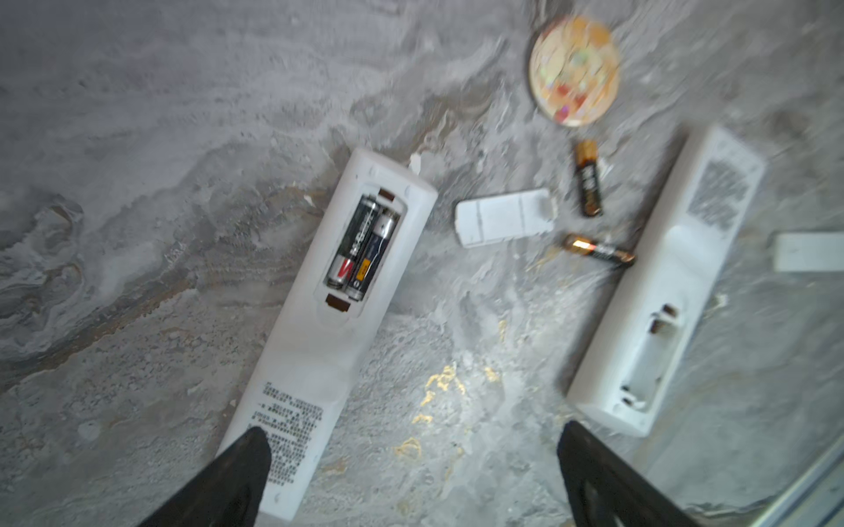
Question: Within 2 centimetres, is the end effector aimed at the battery @ x=356, y=236?
Answer: no

Question: The gripper tips — how far from the white remote control @ x=643, y=335? Round it. Say it as you would aloud.
Answer: sixteen centimetres

Question: Along the gripper's forward direction, how far do the fingertips have left to the battery @ x=356, y=236? Round it. Say it as you would aloud.
Answer: eight centimetres

